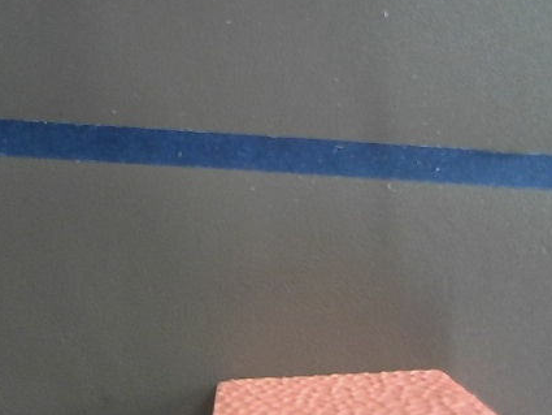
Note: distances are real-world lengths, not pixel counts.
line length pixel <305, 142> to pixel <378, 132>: 0.8 inches
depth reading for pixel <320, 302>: 6.4 inches
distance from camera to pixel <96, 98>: 6.4 inches
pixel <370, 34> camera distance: 6.5 inches
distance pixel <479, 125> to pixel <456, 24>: 1.1 inches
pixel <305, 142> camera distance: 6.5 inches
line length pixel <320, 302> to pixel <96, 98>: 3.2 inches
